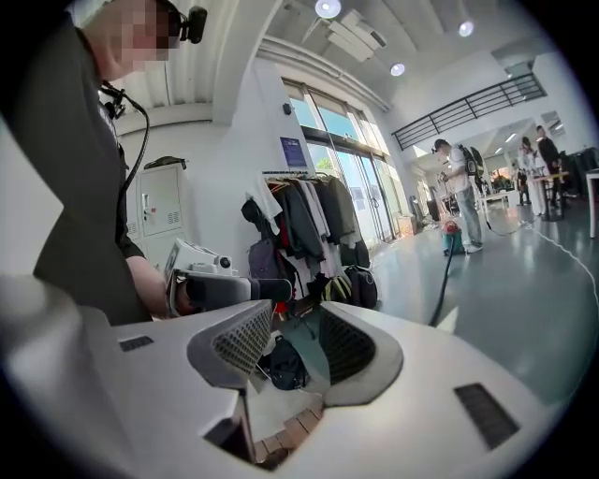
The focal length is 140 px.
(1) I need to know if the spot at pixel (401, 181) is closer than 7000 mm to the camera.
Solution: yes
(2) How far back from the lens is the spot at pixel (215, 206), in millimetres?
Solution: roughly 1193 mm
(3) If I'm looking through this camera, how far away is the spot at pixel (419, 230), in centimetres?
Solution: roughly 336.3 cm
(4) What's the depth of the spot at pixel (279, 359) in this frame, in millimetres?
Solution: roughly 856 mm
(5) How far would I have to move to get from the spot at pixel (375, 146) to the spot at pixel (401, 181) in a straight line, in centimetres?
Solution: roughly 138.1 cm
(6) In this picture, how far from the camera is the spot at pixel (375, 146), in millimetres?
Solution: roughly 3717 mm
